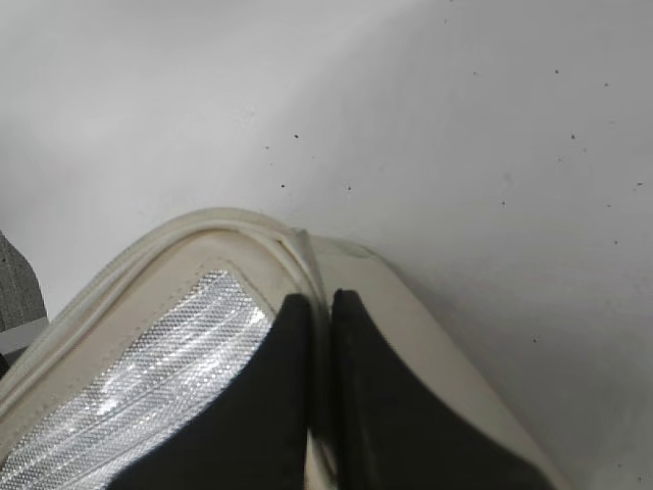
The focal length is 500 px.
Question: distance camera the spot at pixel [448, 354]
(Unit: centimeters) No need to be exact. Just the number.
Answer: 22

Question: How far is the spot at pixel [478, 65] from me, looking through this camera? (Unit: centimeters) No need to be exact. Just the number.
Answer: 22

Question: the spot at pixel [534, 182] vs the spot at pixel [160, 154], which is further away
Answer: spot at pixel [160, 154]

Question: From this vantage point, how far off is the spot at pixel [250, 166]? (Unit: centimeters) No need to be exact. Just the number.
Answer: 27

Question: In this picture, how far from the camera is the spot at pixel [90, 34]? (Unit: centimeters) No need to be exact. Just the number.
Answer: 31

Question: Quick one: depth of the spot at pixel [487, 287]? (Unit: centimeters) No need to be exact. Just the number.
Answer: 22

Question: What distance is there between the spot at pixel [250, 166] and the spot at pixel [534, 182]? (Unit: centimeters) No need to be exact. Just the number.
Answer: 14

